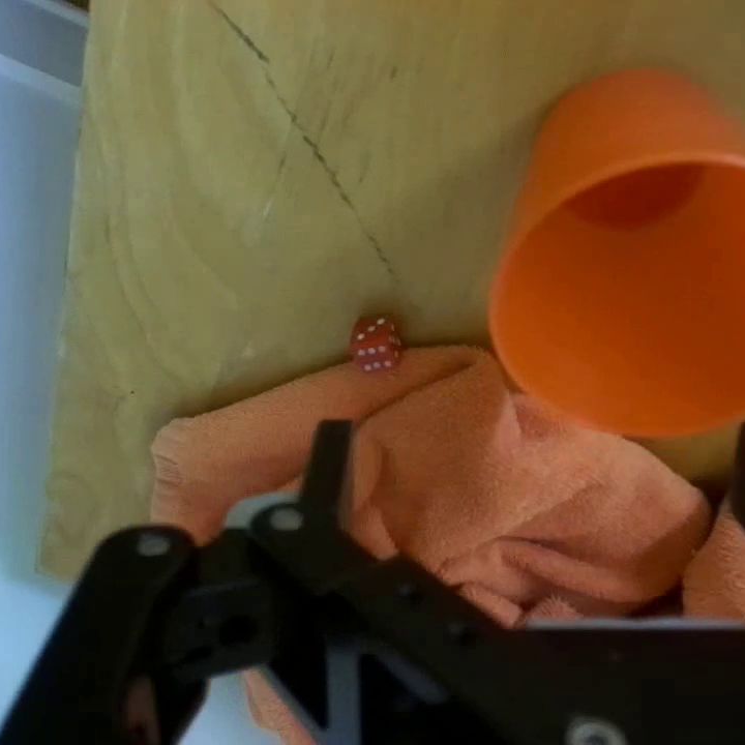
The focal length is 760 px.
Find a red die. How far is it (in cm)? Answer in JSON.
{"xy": [377, 346], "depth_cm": 27.8}
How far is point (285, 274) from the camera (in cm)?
28.0
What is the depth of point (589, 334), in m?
0.218
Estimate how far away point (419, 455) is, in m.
0.293
